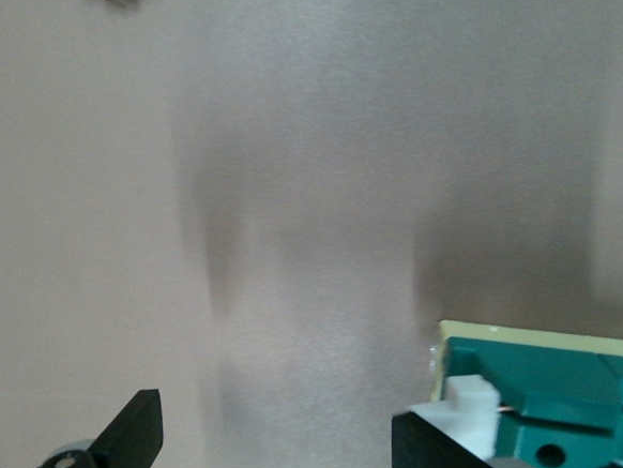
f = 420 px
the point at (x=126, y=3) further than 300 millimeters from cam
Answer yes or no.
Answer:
no
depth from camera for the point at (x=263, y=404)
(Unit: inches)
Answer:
It's 7.4 inches away.
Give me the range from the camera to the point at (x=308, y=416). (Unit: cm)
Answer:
18.5 centimeters or so.
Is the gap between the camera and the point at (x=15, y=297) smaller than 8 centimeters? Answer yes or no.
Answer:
no
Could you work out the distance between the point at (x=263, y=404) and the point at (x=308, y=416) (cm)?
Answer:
About 2.1 centimeters apart.
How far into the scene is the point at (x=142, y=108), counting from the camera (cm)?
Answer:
17.1 centimeters or so.
